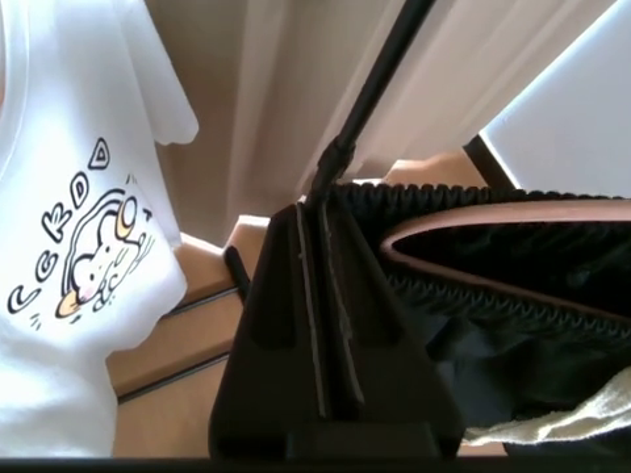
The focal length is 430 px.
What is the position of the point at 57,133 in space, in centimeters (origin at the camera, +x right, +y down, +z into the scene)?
(-19.0, -7.6, 29.8)

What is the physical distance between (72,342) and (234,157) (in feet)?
1.640

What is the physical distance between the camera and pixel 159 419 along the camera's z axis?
1.066 m

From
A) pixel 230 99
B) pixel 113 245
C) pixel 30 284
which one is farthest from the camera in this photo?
pixel 230 99

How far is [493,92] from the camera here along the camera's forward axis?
4.192ft

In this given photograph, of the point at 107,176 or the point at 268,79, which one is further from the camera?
the point at 268,79

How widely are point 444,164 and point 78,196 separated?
149.9cm

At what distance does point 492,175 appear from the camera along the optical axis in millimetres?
1644

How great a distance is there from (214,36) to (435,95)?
69.1cm

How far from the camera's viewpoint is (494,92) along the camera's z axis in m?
1.284

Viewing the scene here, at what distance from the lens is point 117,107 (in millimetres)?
381

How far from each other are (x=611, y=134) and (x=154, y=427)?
145.2 cm

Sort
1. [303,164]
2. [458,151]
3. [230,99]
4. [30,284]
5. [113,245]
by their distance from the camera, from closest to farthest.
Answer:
[30,284] < [113,245] < [230,99] < [303,164] < [458,151]

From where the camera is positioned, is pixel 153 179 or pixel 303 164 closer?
pixel 153 179

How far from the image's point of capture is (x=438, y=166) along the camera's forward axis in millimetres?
1656

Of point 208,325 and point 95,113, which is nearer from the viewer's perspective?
point 95,113

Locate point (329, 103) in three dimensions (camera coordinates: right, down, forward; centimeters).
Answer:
(2.6, -26.7, 86.3)

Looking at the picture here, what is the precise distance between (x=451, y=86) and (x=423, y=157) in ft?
1.518

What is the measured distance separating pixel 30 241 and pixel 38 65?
135 mm

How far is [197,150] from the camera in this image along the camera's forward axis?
0.794 meters

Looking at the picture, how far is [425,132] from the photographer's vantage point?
4.314 ft

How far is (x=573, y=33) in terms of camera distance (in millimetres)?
1167

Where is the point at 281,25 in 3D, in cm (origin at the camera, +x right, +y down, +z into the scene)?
(-4.7, -29.5, 59.5)
